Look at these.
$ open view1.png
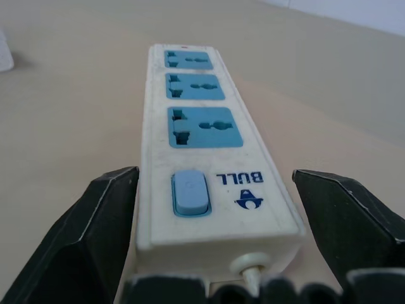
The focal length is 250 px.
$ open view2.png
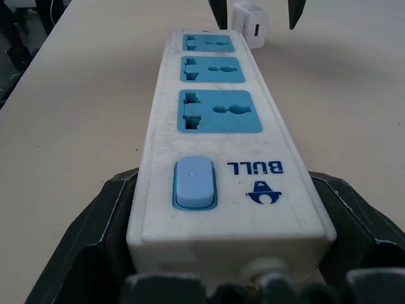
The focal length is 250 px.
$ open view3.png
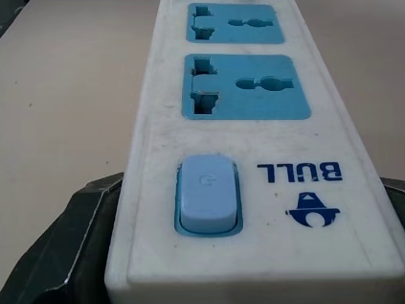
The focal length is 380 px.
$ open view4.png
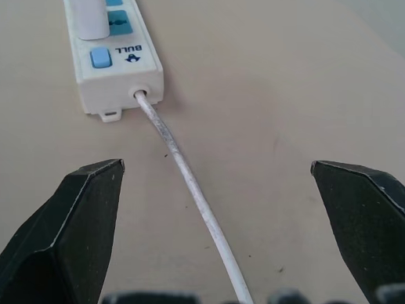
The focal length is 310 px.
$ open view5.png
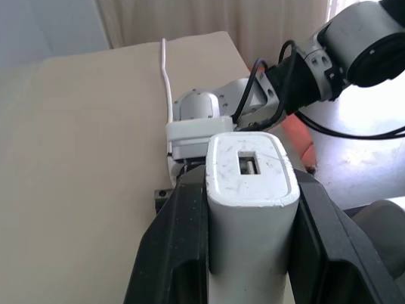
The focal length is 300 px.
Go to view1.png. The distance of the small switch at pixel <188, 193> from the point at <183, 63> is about 12.2 cm.
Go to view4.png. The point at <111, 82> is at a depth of 19.6 cm.
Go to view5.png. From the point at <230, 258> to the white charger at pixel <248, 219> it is 1.4 cm.
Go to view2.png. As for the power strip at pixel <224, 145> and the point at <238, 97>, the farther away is the point at <238, 97>.
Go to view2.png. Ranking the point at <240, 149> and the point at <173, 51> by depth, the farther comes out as the point at <173, 51>.
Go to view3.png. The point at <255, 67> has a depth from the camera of 10.4 cm.
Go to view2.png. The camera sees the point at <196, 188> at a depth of 6.6 cm.
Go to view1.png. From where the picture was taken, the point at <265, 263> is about 9.1 cm away.
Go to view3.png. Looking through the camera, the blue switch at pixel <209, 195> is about 6.7 cm away.
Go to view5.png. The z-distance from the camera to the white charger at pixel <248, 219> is 6.8 cm.
